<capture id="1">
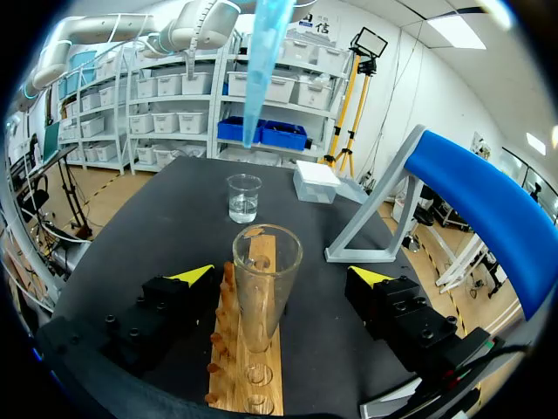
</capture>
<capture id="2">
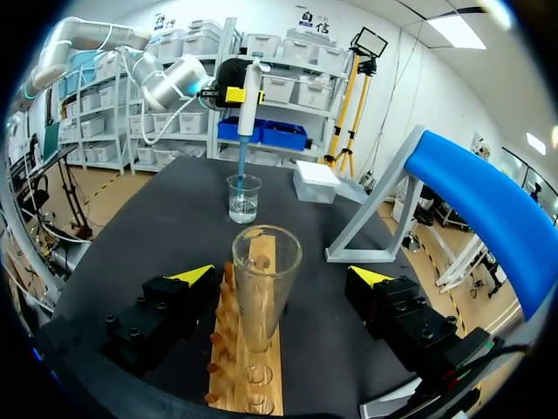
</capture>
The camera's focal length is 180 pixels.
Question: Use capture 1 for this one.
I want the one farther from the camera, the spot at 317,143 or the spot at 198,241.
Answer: the spot at 317,143

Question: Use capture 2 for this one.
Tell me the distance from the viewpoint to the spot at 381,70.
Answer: approximately 1.65 meters

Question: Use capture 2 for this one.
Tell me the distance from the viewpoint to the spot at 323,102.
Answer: approximately 1.44 meters

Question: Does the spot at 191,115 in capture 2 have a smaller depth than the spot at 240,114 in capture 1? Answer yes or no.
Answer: yes

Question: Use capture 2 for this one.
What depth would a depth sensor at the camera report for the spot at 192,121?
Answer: approximately 1.55 meters

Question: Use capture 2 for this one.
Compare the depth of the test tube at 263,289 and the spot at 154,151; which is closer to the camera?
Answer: the test tube at 263,289

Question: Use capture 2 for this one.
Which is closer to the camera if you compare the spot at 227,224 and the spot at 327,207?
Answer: the spot at 227,224

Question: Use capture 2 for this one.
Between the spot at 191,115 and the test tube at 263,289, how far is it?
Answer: approximately 1.91 meters

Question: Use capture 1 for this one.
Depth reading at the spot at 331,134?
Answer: approximately 2.08 meters

